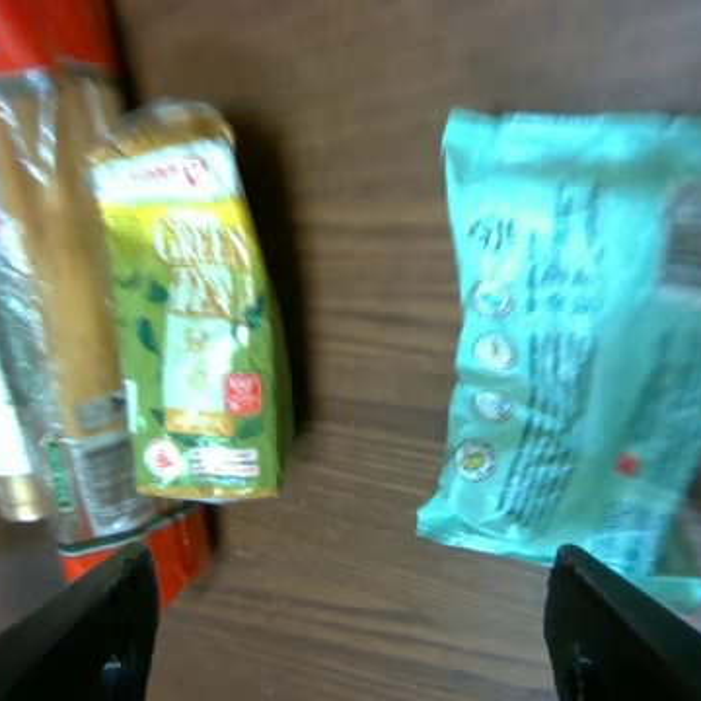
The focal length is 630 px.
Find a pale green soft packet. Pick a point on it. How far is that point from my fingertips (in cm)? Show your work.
Where the fingertips would meet: at (347, 579), depth ~ 9.5 cm
Pale green soft packet: at (624, 213), depth ~ 15.0 cm
Forward = object depth - fingertip depth = 15.0 - 9.5 = 5.5 cm
Right of the fingertips ~ 6.6 cm
Down from the fingertips ~ -6.7 cm
Distance = sqrt(forward**2 + right**2 + down**2) = sqrt(5.5**2 + 6.6**2 + (-6.7)**2) = 10.9 cm
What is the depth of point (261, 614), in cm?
30.9
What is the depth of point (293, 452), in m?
0.264
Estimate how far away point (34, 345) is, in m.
0.241
